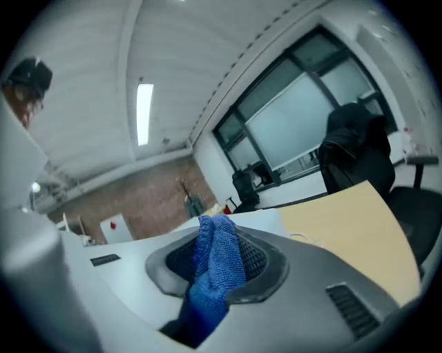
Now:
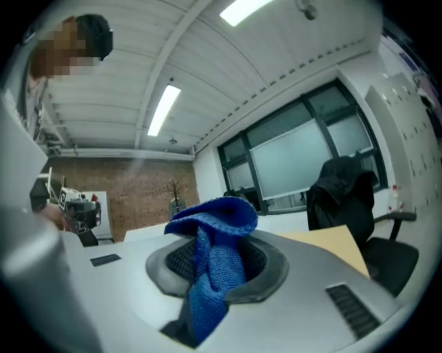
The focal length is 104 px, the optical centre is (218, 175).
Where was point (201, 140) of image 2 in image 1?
[193, 129]
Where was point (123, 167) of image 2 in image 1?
[129, 185]
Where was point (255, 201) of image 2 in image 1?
[266, 174]
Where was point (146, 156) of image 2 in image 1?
[147, 165]
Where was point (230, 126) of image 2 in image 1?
[218, 105]
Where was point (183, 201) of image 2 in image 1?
[196, 196]
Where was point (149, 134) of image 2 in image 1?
[140, 143]
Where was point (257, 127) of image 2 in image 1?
[246, 97]
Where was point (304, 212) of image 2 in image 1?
[319, 173]
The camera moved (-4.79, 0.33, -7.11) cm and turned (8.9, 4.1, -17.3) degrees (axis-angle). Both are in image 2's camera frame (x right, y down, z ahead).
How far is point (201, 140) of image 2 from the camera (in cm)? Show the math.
Same point in image 1: (193, 129)
Lens distortion: small
With the camera's turn undone = (193, 129) rotated by (-8.9, -4.1, 17.3) degrees = (199, 140)
Parallax in x = 199 − 201 = -2 px, too small to triangulate
Estimated depth ≈ 331.6 cm
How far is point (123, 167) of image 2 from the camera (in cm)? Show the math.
Same point in image 1: (129, 185)
Lens distortion: too large to triangulate
Estimated depth ≈ 226.0 cm
